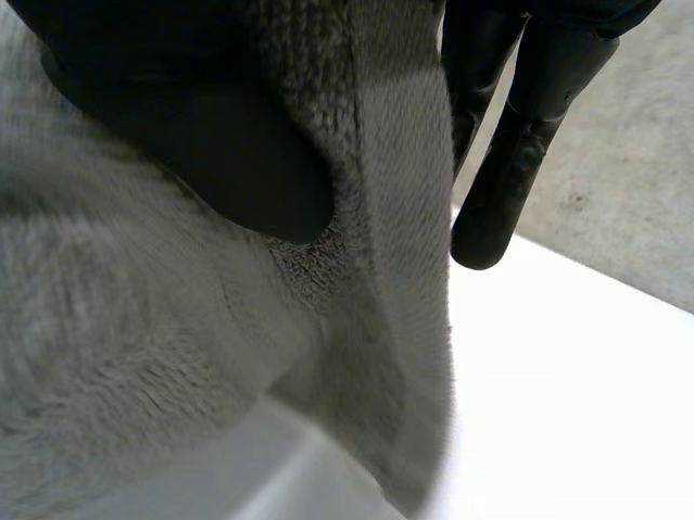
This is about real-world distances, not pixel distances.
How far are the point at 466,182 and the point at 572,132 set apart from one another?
150 mm

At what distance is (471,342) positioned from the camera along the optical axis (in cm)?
35.9

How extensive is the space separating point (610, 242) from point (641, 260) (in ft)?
0.13

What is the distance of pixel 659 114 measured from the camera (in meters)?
0.49

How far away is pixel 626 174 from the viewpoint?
527 mm

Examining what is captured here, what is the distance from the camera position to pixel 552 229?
588 millimetres

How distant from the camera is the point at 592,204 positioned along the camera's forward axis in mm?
555

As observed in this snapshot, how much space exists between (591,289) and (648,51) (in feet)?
0.91

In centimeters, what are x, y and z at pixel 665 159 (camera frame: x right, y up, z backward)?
(37.6, 11.9, -50.3)

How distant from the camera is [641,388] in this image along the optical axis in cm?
34.6

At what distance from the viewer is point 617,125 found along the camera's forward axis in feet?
1.70

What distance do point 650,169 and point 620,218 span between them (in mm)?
66

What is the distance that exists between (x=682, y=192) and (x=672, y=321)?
0.15 meters

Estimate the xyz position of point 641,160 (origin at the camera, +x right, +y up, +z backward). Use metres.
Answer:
(0.356, 0.121, -0.515)

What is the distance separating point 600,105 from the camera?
1.709ft

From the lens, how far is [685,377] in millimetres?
375

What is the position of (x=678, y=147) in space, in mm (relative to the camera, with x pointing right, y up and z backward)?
(385, 131, -494)

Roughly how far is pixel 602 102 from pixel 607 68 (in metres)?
0.04
